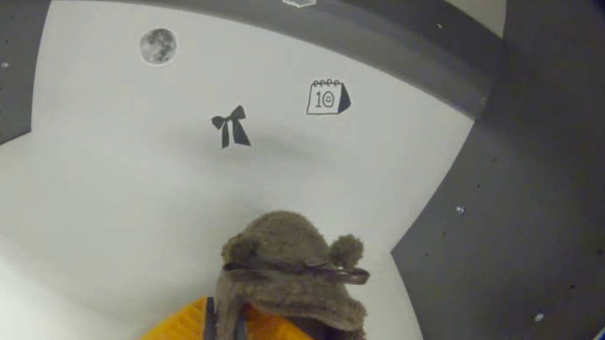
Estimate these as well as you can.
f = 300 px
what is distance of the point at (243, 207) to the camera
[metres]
roughly 0.30 meters
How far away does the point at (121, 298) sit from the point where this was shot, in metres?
roughly 0.14 meters
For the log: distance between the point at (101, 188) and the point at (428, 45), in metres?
roughly 0.36 meters
